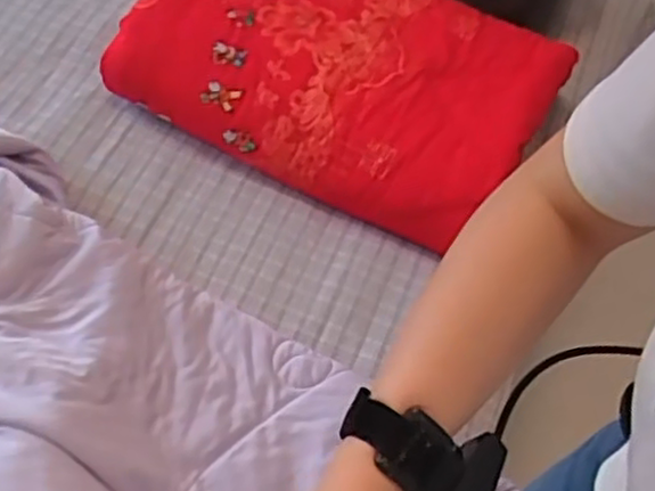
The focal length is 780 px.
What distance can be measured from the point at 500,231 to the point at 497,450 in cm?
12.1

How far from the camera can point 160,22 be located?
1.041 m

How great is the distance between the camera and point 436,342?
398 mm

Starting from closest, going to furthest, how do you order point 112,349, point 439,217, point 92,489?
point 92,489 < point 112,349 < point 439,217

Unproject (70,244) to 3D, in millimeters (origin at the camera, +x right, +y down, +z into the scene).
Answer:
(-302, -1, 892)

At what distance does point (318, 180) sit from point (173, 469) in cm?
41.6

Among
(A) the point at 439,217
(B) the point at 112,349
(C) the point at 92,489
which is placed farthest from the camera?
(A) the point at 439,217

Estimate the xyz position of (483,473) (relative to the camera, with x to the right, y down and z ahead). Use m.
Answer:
(0.082, 0.121, 0.418)

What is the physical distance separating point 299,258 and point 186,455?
0.312 metres

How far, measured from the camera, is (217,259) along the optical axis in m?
0.994

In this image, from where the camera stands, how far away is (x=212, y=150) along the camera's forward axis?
1.089 metres

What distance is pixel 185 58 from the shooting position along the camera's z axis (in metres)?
1.035

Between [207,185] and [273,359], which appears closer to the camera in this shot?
[273,359]

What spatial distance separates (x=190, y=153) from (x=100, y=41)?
0.252 m

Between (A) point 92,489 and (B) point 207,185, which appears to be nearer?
(A) point 92,489

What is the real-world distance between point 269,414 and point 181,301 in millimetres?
171

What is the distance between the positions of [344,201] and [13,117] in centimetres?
48.1

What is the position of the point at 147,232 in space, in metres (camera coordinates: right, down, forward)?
(-0.237, -0.016, 1.007)

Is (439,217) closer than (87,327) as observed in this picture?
No

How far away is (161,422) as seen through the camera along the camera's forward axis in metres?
0.819

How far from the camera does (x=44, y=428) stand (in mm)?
752

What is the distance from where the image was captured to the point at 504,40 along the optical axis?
1.089 m

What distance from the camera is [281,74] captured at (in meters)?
1.019
